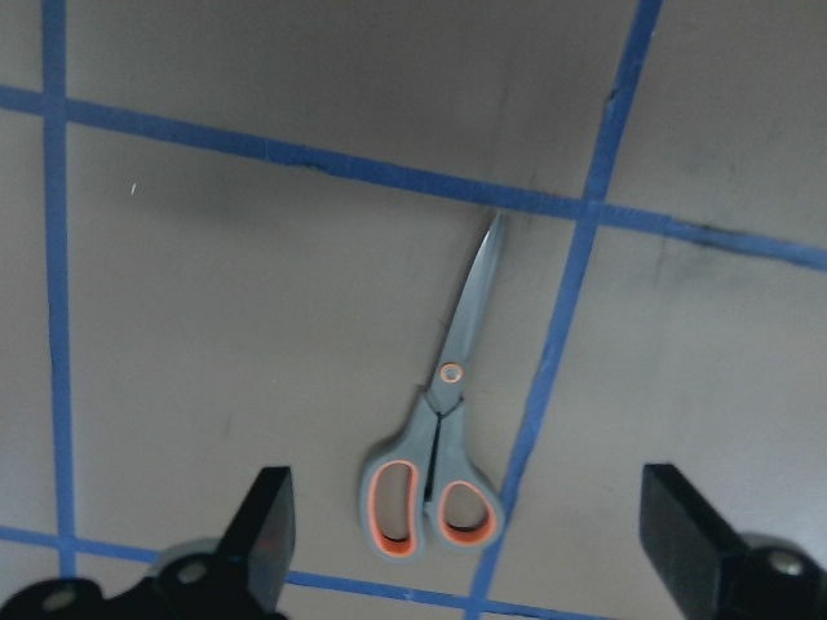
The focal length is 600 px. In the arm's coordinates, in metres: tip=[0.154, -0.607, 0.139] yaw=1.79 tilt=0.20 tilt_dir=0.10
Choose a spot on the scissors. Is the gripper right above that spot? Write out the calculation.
Scissors: pixel (429, 448)
Spot straight below the gripper: (448, 347)
Gap right in the picture ≈ -0.009 m
Gap up in the picture ≈ -0.054 m
Picture right, in the arm's axes = (cos(yaw), sin(yaw)) = (cos(1.79), sin(1.79)) = (-0.217, 0.976)
Picture up, in the arm's axes = (-sin(yaw), cos(yaw)) = (-0.976, -0.217)
Move = gap right × picture right + gap up × picture up = -0.009 × (-0.217, 0.976) + (-0.054) × (-0.976, -0.217) = (0.055, 0.003) m
New position = tip + move = (0.154, -0.607) + (0.055, 0.003) = (0.209, -0.604) m
Distance to move = √(0.055² + 0.003²) = 0.055 m
Lined up (within 0.02 m)? 0.055 ≥ 0.02, so no
